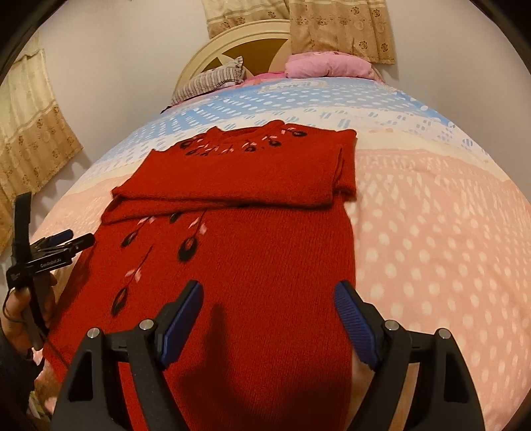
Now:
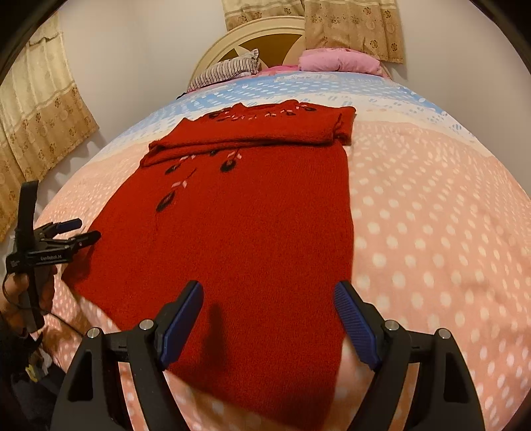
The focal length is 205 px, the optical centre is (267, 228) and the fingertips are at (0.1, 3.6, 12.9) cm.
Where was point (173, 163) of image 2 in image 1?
[132, 227]
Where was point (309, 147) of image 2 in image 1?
[300, 210]
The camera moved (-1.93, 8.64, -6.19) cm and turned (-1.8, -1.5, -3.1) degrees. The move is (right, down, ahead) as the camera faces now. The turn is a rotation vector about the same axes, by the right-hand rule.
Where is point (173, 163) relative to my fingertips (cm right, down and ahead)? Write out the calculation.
Same point in image 1: (132, 227)
Lens distortion: too large to triangulate
Estimated depth ~ 29.2 cm
Right of the camera ~ -15.0 cm
Down from the camera ~ -10.5 cm
From the fingertips = (right, down, depth) - fingertips = (-15.0, -10.5, 29.2) - (0.1, 3.6, 12.9) = (-15.1, -14.1, 16.3) cm
Is that point where the fingertips would close? no
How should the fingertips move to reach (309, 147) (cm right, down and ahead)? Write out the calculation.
Same point in image 1: (300, 210)
Lens distortion: too large to triangulate
Estimated depth ~ 24.1 cm
Right of the camera ~ 5.4 cm
Down from the camera ~ -10.3 cm
From the fingertips = (right, down, depth) - fingertips = (5.4, -10.3, 24.1) - (0.1, 3.6, 12.9) = (5.3, -13.9, 11.2) cm
Is that point where the fingertips would close? no
